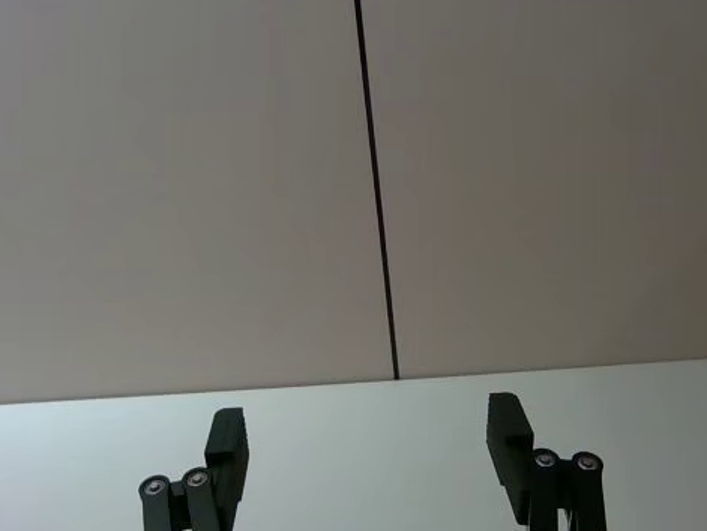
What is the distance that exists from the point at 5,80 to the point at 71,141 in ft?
0.209

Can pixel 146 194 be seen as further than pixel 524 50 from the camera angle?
Yes

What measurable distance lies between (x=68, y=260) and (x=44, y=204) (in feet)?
0.174

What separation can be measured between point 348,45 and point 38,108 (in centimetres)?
24.7

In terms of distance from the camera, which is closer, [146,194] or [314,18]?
[314,18]

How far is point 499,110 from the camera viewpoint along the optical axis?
0.422m

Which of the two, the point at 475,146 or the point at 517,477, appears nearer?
the point at 517,477

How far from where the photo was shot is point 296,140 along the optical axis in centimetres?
44.6

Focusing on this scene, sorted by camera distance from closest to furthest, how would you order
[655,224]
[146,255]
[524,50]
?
1. [524,50]
2. [655,224]
3. [146,255]

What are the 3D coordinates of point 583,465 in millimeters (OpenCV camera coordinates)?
(56, 49, 146)

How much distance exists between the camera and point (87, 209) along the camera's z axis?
0.490 metres

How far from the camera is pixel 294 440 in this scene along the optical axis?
0.494 m

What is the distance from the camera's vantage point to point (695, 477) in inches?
16.72

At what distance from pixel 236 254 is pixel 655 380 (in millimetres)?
371

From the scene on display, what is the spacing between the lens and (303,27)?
40.7 centimetres

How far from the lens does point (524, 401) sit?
500 millimetres

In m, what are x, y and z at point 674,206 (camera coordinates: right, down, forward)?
(0.244, -0.045, 0.445)

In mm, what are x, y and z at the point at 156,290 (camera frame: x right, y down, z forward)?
(-173, 22, 522)

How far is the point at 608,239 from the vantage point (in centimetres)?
46.3

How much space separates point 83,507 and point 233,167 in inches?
11.27

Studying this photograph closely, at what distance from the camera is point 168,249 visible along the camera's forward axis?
50.2 centimetres

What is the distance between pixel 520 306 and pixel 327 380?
0.611ft

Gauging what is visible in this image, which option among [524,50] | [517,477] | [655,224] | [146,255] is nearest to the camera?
[517,477]
